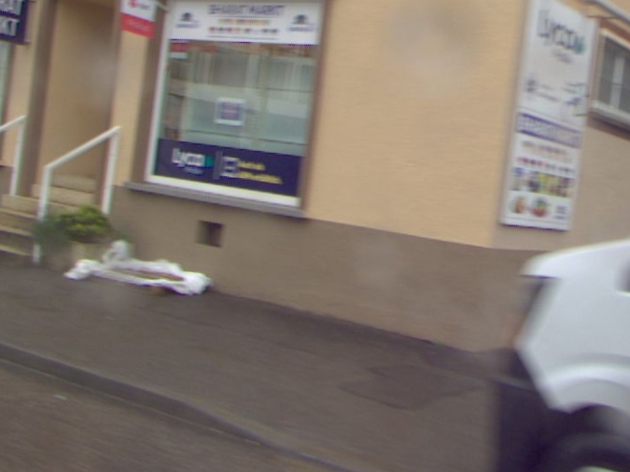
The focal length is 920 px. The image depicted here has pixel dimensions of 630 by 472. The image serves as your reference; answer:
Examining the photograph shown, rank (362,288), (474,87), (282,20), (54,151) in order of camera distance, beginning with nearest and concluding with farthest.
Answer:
(474,87) < (362,288) < (282,20) < (54,151)

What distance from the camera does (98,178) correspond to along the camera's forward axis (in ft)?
40.0

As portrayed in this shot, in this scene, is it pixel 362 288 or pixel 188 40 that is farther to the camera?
pixel 188 40

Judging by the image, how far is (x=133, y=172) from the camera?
11809 mm

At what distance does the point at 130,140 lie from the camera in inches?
472

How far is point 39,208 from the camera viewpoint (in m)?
12.7

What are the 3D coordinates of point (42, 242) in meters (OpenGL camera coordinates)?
(-3.07, -0.07, -11.30)

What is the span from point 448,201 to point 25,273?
5.07 m

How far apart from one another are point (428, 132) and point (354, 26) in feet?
4.84

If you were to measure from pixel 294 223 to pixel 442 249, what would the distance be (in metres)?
1.93

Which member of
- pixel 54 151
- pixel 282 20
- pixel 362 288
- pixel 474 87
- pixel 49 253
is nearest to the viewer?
pixel 474 87

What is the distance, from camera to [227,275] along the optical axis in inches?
424

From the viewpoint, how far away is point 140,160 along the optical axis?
11741 millimetres

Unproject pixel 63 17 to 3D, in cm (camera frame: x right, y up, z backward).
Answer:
(-335, 287, -1322)

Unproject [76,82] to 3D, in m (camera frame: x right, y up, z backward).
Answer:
(-3.24, 2.06, -13.46)

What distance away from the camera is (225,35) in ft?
36.4

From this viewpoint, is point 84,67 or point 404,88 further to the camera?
point 84,67

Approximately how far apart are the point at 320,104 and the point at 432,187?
5.47ft

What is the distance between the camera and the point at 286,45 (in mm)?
10466

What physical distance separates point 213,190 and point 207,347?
337 centimetres

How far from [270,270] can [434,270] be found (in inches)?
85.1

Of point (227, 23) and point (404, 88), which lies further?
point (227, 23)

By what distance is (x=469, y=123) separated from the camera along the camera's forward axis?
8.74 m
